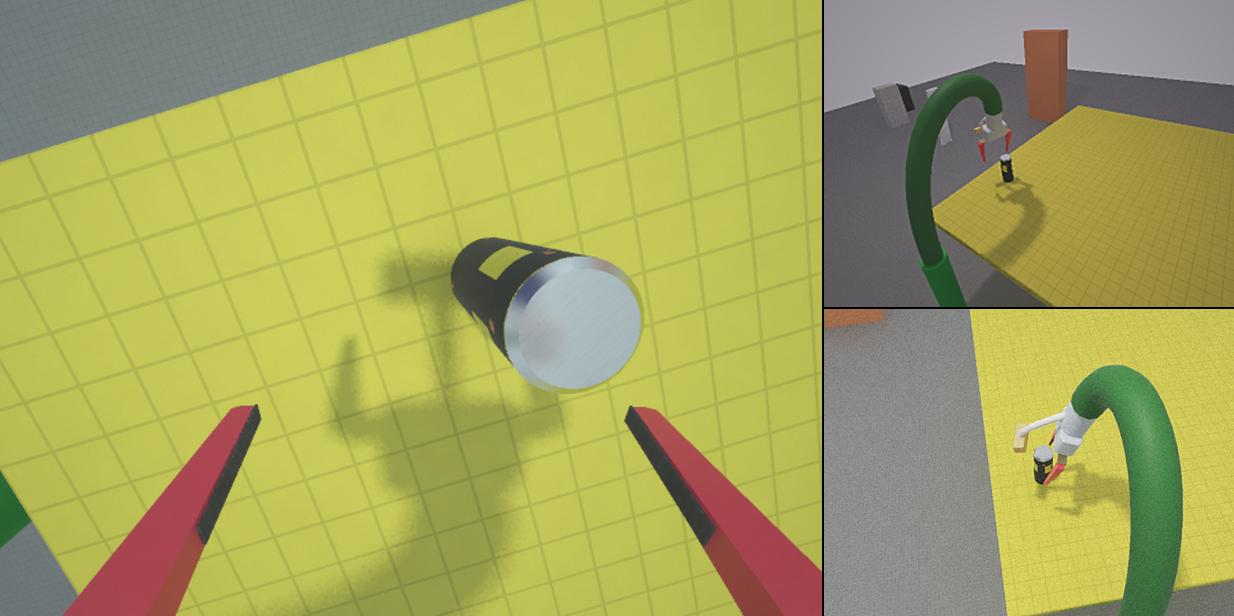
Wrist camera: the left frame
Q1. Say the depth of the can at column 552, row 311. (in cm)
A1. 14.3 cm

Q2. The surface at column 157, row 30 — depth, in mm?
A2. 780 mm

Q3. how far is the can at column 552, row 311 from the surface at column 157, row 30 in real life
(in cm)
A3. 99.1 cm

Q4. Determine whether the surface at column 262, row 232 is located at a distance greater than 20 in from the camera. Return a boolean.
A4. false

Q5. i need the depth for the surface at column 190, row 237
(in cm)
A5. 25.8 cm

